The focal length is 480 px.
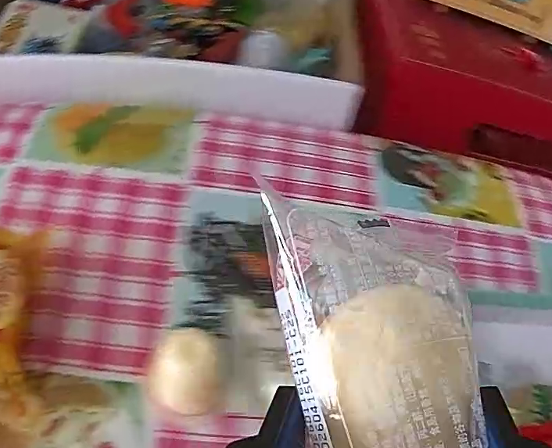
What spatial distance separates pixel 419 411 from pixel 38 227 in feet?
0.825

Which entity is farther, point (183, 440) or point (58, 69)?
point (58, 69)

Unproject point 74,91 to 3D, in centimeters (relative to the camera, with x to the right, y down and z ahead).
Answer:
(-16.5, -10.8, 35.4)

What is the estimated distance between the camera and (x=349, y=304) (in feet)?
0.341

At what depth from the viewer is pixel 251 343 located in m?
0.235

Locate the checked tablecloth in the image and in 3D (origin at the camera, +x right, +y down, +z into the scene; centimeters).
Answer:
(111, 201), at (-10.3, -1.6, 28.8)

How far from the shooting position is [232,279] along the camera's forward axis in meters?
0.274

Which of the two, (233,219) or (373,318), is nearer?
(373,318)

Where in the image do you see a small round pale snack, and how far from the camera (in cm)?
(186, 368), 20.5 cm

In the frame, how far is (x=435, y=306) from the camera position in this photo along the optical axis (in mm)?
110

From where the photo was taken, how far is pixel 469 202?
0.339 m

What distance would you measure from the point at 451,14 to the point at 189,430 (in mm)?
533

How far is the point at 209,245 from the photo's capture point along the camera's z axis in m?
0.284

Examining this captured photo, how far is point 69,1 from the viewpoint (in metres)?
0.481

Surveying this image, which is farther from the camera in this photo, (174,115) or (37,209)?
(174,115)

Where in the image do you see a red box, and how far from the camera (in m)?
[488, 84], 0.419 m

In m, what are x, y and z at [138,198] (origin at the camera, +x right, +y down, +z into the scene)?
(-0.087, -0.017, 0.293)

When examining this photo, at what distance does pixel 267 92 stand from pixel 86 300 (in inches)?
8.09

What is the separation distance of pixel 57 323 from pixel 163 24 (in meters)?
0.346

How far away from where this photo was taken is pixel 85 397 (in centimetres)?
21.8

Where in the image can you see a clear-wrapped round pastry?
(385, 364)
